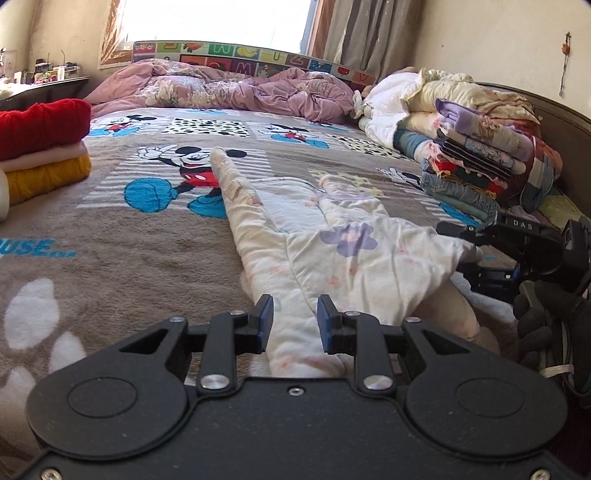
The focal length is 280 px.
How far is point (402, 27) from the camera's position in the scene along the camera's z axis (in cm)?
149.8

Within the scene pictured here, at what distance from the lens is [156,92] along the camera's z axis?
114.4cm

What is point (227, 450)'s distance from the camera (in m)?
0.04

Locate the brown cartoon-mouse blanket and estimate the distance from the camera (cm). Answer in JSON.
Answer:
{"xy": [129, 236], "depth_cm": 24.9}

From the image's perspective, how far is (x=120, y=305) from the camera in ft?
0.58

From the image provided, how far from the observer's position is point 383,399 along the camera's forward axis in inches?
2.11

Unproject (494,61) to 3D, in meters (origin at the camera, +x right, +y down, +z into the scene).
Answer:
(1.149, -1.032, 1.037)

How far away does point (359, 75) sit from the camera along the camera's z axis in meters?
1.69

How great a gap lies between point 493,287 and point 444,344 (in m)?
0.25

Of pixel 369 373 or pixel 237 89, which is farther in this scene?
pixel 237 89

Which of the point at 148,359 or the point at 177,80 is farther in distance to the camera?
the point at 177,80

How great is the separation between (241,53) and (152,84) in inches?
24.05

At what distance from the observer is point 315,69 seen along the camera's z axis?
1612mm

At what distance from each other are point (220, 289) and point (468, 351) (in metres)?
0.20

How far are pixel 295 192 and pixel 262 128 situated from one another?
0.64m

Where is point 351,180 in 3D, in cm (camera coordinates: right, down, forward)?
(11.5, -12.1, 56.8)

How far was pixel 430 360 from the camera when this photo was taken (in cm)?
6.3
